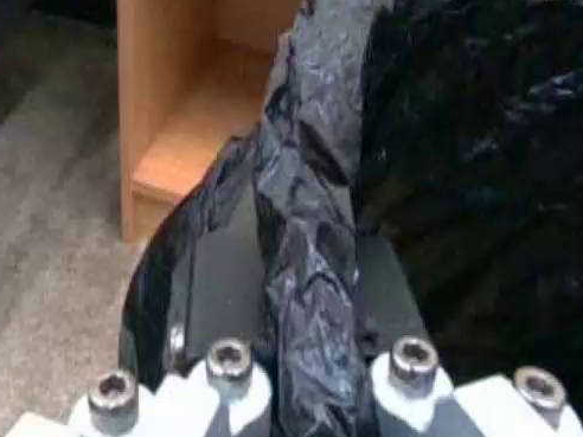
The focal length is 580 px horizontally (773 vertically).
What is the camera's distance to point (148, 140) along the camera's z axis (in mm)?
644

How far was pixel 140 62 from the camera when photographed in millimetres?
568

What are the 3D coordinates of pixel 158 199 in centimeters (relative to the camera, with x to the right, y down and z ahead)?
(-14.7, -1.6, 62.6)

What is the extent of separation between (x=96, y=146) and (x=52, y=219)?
0.416ft

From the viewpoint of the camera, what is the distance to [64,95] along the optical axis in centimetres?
82.0

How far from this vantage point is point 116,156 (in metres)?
0.747

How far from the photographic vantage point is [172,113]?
70.1cm

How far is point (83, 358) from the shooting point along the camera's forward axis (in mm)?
540

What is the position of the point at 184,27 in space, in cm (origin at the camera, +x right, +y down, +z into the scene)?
(-13.0, -17.2, 68.8)

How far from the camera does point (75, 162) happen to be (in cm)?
72.5

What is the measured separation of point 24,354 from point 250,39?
18.79 inches

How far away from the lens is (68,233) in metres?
0.642

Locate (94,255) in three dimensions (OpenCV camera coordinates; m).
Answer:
(-0.221, 0.031, 0.627)

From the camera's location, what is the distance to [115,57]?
2.974ft
